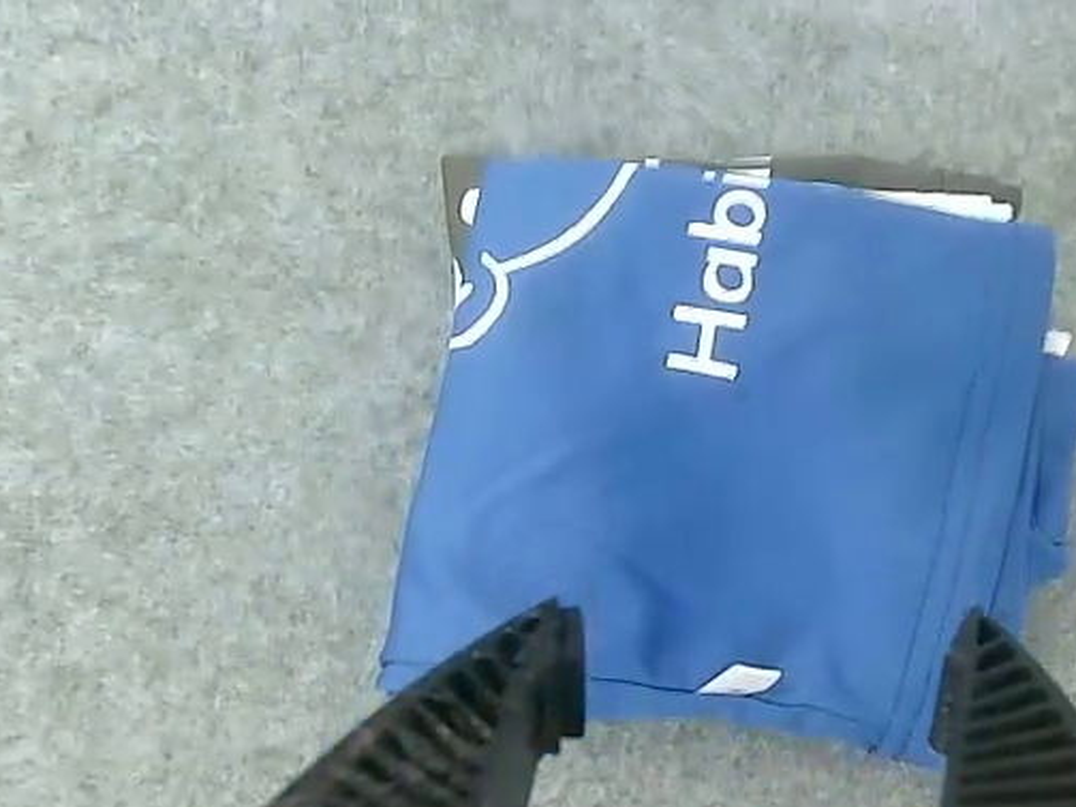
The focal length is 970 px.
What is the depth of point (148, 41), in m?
0.29
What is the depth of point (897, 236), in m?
0.26
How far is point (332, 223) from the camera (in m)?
0.29
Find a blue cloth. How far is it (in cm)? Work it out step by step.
Location: (756, 418)
Edges: (437, 415), (1067, 501)
Apparent size = sqrt((1067 - 437)**2 + (501 - 415)**2) = 636 px
True size ~ 16.7 cm
Distance = focal length * true size / apparent size = 970 * 16.7 / 636 = 25.5 cm
